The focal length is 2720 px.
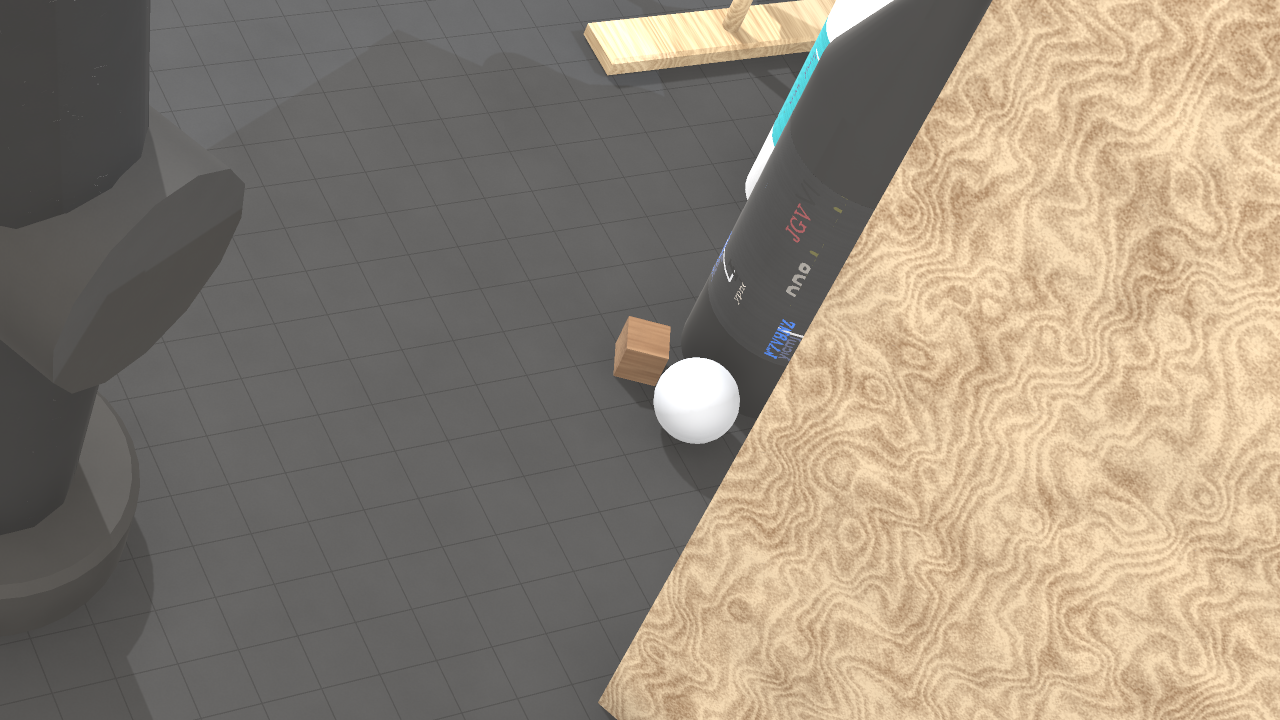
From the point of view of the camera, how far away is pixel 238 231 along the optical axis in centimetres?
125.7

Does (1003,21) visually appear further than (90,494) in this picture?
No

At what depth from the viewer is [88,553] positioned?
107.7cm

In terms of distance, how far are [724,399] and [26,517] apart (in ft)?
1.082

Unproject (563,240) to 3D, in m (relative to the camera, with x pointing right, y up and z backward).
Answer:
(-0.037, 0.058, -1.320)

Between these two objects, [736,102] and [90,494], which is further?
[736,102]

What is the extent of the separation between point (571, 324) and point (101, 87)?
44.7cm

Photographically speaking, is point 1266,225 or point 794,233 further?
point 794,233

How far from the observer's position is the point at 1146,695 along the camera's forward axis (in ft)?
3.149

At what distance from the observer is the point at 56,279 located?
920mm

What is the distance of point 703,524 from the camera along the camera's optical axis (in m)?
1.056

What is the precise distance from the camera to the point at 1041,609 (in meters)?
0.970

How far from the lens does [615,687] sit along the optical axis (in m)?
1.140

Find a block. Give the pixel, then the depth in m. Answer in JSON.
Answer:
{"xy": [642, 351], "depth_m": 1.261}

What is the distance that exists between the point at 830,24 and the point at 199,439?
36.3 cm

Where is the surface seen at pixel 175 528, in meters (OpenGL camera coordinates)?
(-0.195, -0.071, -1.141)

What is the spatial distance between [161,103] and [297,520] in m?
0.245

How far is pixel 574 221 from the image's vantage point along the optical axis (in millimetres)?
1331
